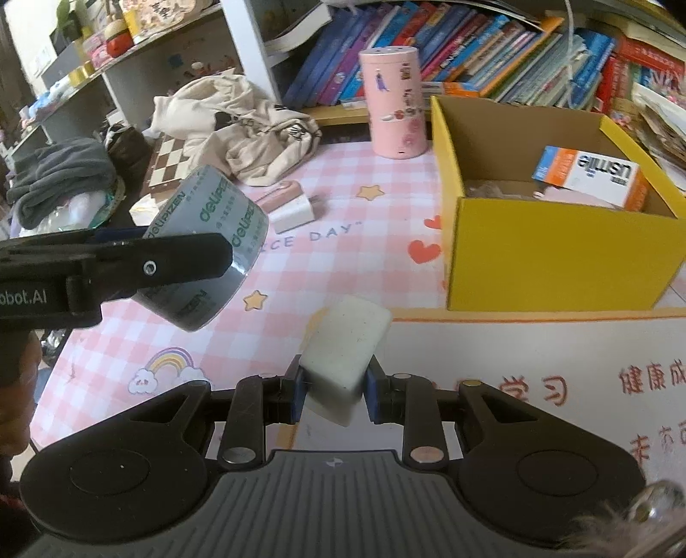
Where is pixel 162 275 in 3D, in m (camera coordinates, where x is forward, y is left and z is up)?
(0.102, 0.060, 0.004)

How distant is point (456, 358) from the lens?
24.0cm

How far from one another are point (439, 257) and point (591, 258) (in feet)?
0.510

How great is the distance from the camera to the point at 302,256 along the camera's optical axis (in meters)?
0.350

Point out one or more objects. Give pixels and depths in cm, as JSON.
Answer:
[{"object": "white eraser", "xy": [347, 343], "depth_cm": 12.4}, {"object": "pink checked table", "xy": [299, 265], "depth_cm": 34.2}, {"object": "yellow box", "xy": [558, 253], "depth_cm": 19.1}]

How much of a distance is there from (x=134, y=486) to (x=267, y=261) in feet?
1.069

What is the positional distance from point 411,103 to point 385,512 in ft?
1.496

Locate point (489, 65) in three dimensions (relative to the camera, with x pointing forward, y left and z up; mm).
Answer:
(413, -276, 386)

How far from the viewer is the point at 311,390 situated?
126 mm

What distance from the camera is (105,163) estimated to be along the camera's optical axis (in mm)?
444

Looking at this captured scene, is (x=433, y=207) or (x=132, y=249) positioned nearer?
(x=132, y=249)

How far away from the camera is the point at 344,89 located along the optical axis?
51.7cm

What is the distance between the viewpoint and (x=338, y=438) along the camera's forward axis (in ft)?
0.720

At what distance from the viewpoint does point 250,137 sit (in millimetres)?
464

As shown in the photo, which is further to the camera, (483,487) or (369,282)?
(369,282)

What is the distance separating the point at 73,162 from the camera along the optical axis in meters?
0.389

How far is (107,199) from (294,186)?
38.8 centimetres

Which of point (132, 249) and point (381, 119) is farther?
point (381, 119)
